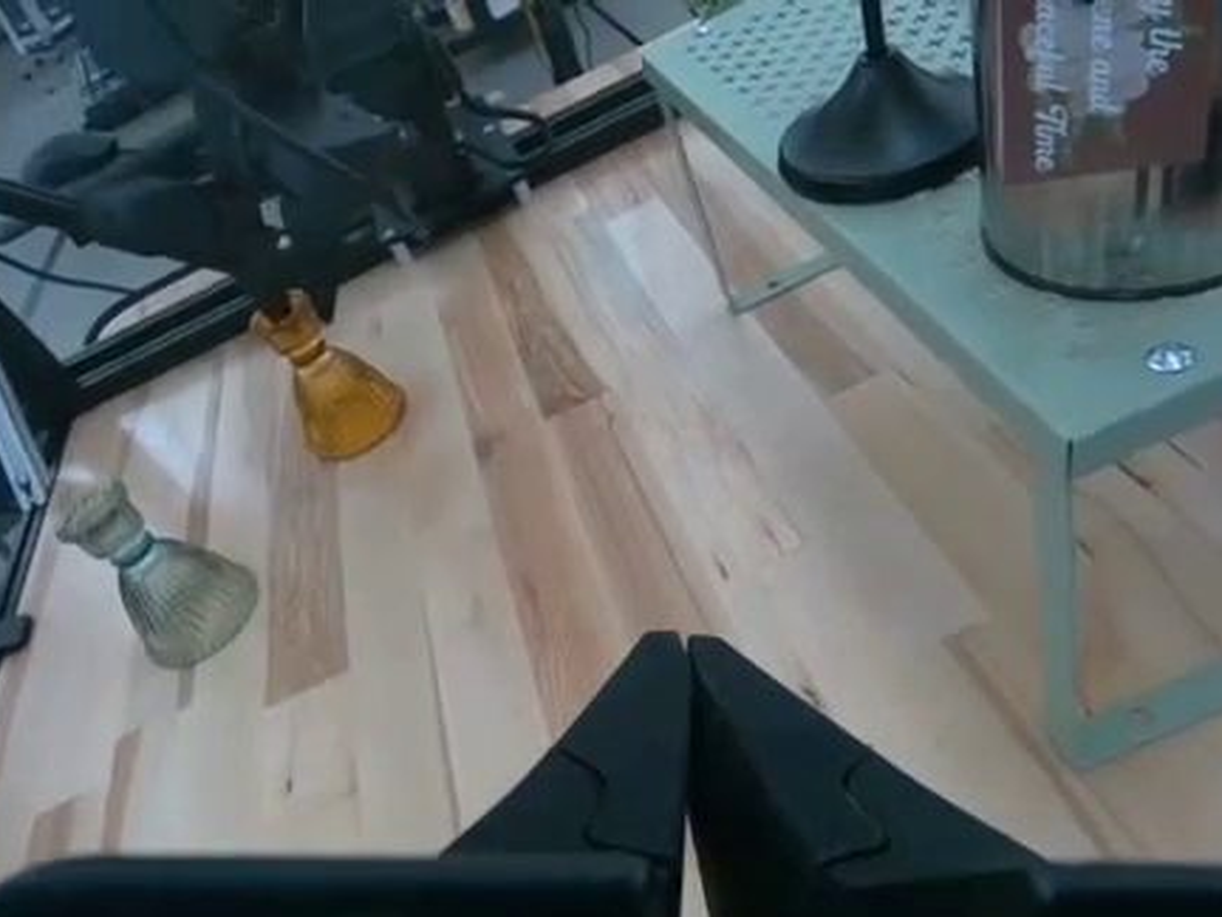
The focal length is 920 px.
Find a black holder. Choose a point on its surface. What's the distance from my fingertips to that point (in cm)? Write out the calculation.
Where the fingertips would meet: pixel (688, 672), depth ≈ 10.9 cm
Black holder: pixel (883, 142), depth ≈ 27.3 cm
Forward = object depth - fingertip depth = 27.3 - 10.9 = 16.4 cm
Right of the fingertips ≈ 7.4 cm
Down from the fingertips ≈ -13.0 cm
Distance = √(forward² + right² + down²) = √(16.4² + 7.4² + (-13.0)²) = 22.2 cm
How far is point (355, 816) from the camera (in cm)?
37.8
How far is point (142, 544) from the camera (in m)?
0.46
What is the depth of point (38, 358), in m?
0.70
